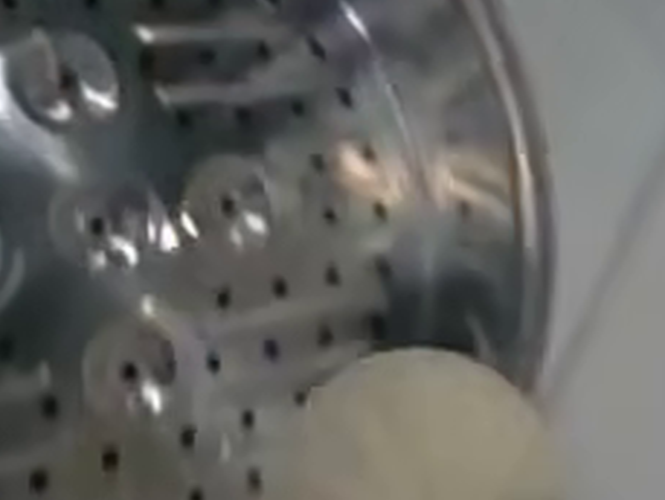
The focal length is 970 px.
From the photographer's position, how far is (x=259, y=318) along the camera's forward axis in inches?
14.46

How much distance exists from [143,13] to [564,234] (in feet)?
1.151

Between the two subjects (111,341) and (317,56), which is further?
(317,56)

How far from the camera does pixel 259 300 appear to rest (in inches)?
14.51

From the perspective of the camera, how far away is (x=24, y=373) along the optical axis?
32.5 cm

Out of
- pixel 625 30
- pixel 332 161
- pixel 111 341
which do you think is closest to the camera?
pixel 111 341

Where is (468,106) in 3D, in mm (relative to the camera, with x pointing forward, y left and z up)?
(377, -53, 55)

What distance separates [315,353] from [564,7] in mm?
398

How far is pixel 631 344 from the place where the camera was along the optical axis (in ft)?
1.935

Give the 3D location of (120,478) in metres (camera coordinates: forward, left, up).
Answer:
(0.335, 0.074, -0.080)

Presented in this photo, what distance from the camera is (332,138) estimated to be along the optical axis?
0.397 meters

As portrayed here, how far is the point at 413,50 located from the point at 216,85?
80 mm

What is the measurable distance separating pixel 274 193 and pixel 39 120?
0.299 ft

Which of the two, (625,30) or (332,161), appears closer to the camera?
(332,161)

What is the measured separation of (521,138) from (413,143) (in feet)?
0.183

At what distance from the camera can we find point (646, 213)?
659mm

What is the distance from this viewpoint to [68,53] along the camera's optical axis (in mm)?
348

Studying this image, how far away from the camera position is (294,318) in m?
0.373

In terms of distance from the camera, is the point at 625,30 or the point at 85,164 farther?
the point at 625,30

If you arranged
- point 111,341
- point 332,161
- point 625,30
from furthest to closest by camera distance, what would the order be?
point 625,30 > point 332,161 > point 111,341

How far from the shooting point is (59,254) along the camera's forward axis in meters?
0.335

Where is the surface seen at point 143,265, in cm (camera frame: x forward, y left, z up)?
(34.9, 6.8, -0.6)

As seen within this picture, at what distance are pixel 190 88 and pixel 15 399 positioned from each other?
0.131m
